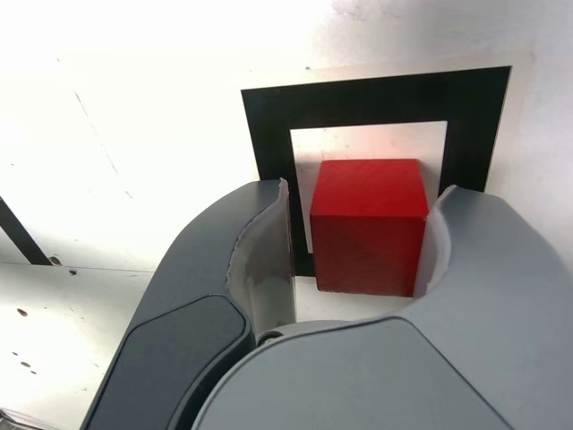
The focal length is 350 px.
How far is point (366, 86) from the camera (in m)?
0.13
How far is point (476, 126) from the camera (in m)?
0.13
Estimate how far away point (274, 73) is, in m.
0.14
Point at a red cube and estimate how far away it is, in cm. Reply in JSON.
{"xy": [369, 210], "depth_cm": 12.0}
